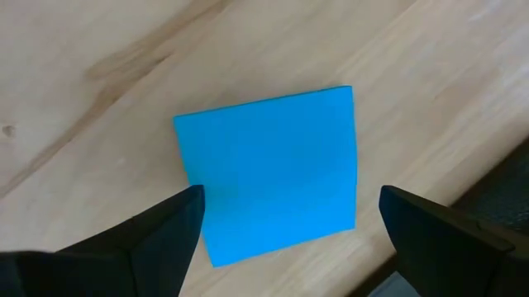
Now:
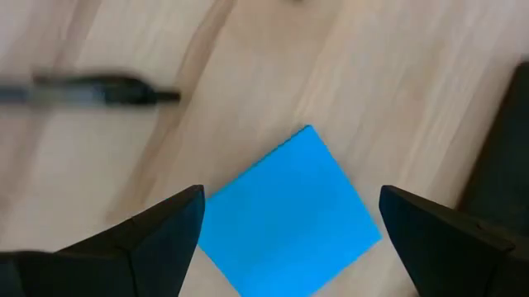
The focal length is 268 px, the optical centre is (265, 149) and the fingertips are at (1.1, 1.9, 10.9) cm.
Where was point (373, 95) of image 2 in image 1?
[412, 92]
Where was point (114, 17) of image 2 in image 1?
out of view
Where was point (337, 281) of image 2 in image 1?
[293, 250]
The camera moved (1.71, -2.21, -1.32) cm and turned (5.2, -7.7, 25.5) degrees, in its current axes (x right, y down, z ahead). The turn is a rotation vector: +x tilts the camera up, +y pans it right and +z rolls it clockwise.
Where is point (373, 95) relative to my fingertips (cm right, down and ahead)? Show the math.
Match in image 1: (412, 92)
Lens distortion: small
With the camera's turn undone = (412, 92) rotated by (-5.2, 7.7, -25.5) degrees = (420, 44)
Shift in y = 44 - 95 = -51 px
Pixels from centre = 44 - 149 = -105 px
Depth = (focal length * move down - pixels from centre * move ahead) / shift = (268 * (-2.21) - (-105) * (-1.32)) / (-51) = (-592.28 - 138.6) / (-51) = -730.88 / (-51) = 14.3 cm
Right of the camera = (x - centre x) * depth / focal length = (373 - 265) * 14.3 / 268 = 5.8 cm
Down from the camera = (y - centre y) * depth / focal length = (95 - 149) * 14.3 / 268 = -2.9 cm
Offset = (right, down, depth) - fingertips = (5.8, -2.9, 14.3) - (1.1, 1.9, 10.9) = (4.7, -4.8, 3.4) cm
Is that point where the fingertips would close? no
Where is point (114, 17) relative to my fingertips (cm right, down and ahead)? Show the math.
Match in image 1: out of view, so can't triangulate
Depth ≈ 10.8 cm
Right of the camera = (x - centre x) * depth / focal length = (114 - 265) * 10.8 / 268 = -6.1 cm
Down from the camera = (y - centre y) * depth / focal length = (17 - 149) * 10.8 / 268 = -5.3 cm
Offset = (right, down, depth) - fingertips = (-6.1, -5.3, 10.8) - (1.1, 1.9, 10.9) = (-7.2, -7.2, -0.1) cm
Is that point where the fingertips would close? no
